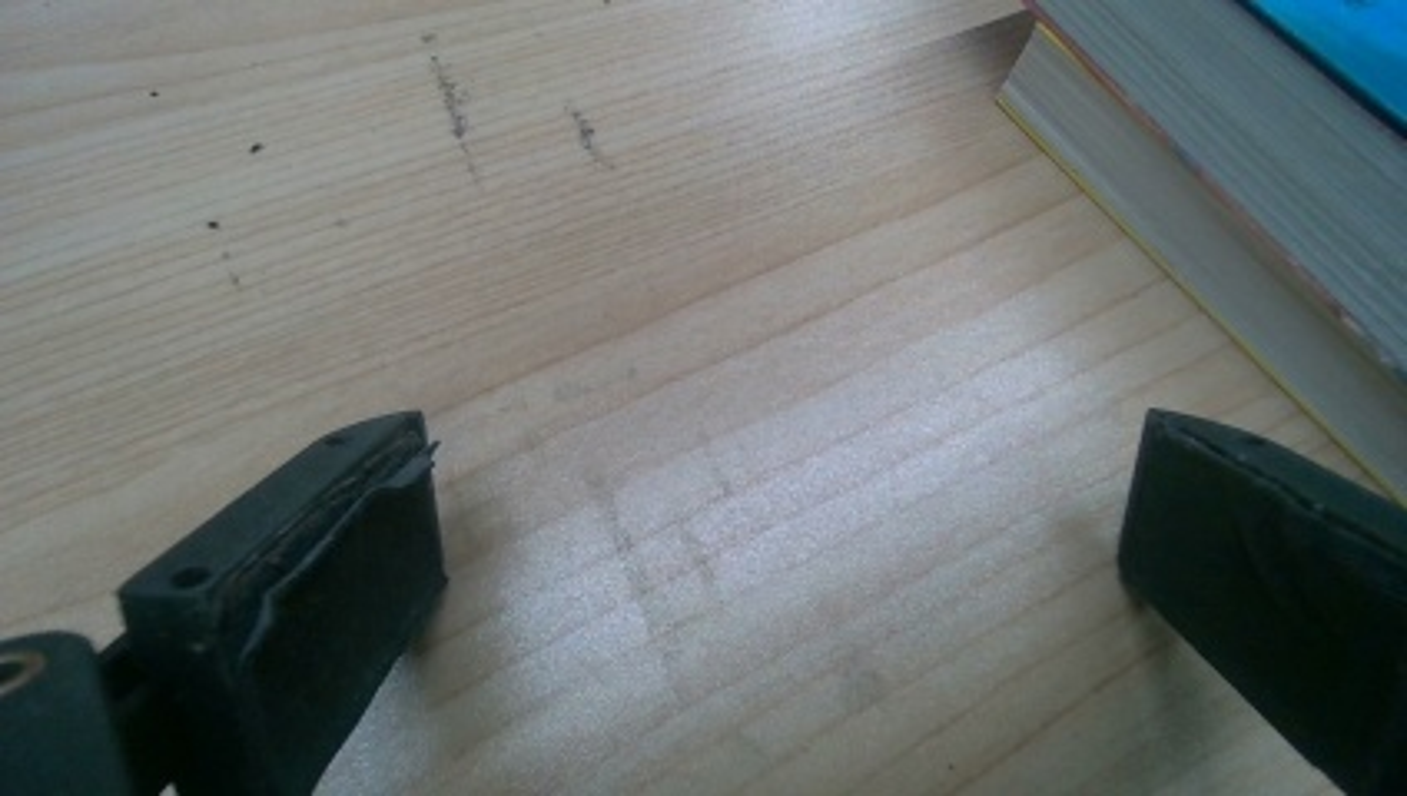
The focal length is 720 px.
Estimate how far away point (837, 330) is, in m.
0.112
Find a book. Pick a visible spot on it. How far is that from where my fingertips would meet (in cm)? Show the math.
Where the fingertips would meet: at (769, 439), depth ≈ 11.2 cm
Book: at (1212, 140), depth ≈ 10.0 cm
Ahead = object depth - fingertip depth = 10.0 - 11.2 = -1.2 cm
Right of the fingertips ≈ 6.1 cm
Down from the fingertips ≈ -4.3 cm
Distance = sqrt(ahead^2 + right^2 + down^2) = sqrt((-1.2)^2 + 6.1^2 + (-4.3)^2) = 7.6 cm
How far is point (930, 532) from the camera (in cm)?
9.9
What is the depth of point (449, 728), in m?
0.089
